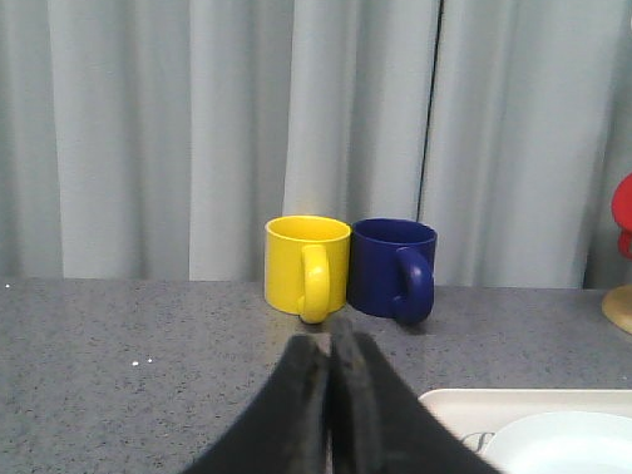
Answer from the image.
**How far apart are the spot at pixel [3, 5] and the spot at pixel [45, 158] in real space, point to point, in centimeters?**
Straight line: 15.9 cm.

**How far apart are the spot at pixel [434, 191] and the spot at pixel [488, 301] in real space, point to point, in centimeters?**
Straight line: 13.7 cm.

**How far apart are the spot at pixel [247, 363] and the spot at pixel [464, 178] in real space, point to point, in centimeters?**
Straight line: 32.2 cm.

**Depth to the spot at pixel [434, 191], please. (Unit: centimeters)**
I'd say 67.3 cm.

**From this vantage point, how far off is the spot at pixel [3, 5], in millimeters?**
The depth is 639 mm.

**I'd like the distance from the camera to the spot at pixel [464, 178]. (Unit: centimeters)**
I'd estimate 68.2 cm.

